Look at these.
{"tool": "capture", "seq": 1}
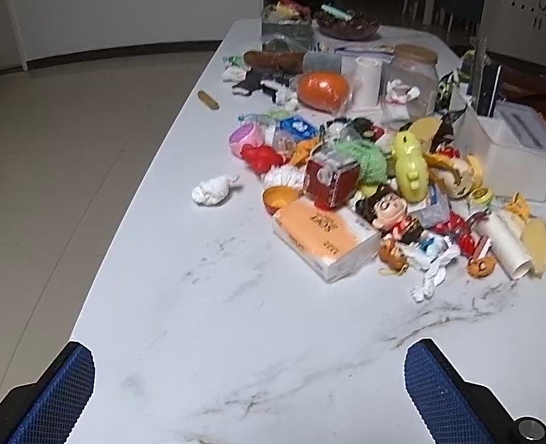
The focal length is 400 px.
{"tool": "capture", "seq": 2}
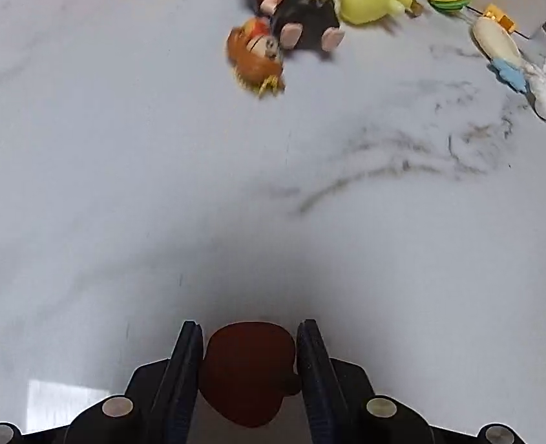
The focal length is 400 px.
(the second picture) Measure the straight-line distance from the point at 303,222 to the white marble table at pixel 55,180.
approx 12.2cm
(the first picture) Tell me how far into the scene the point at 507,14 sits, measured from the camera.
Approximately 274.1cm.
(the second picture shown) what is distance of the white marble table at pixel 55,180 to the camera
The camera is 16.7cm from the white marble table at pixel 55,180.
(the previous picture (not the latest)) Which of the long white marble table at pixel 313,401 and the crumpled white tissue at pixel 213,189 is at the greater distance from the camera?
The crumpled white tissue is the more distant one.
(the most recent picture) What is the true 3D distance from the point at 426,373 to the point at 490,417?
About 5.5cm, straight-line.
